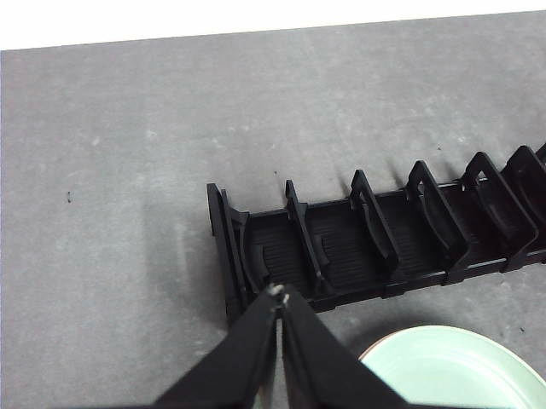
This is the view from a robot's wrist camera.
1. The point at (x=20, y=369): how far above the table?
Its height is 0.000 metres.
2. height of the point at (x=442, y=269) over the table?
It's 0.020 metres up.
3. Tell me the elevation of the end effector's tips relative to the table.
I'd estimate 0.252 metres.
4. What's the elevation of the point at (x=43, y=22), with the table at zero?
Its height is 0.036 metres.
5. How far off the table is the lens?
It's 0.371 metres up.
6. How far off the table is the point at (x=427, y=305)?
Its height is 0.000 metres.
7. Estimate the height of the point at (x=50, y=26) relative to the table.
It's 0.028 metres up.
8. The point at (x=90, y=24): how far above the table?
It's 0.027 metres up.
